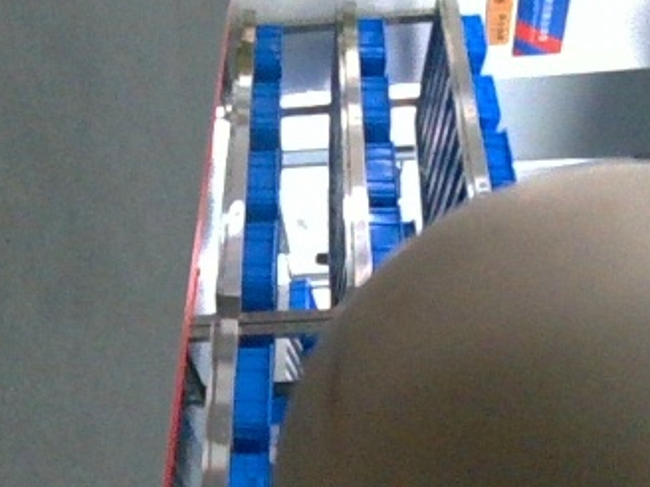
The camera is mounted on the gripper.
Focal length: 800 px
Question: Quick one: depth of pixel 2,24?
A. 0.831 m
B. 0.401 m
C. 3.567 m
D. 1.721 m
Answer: B.

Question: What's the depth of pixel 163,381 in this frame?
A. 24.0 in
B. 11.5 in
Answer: A.

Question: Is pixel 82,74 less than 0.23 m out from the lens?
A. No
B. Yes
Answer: A.

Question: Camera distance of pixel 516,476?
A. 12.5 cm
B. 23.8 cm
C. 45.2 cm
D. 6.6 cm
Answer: D.

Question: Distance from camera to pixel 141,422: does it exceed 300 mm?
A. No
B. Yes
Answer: B.

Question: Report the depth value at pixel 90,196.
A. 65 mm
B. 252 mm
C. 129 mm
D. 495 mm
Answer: D.

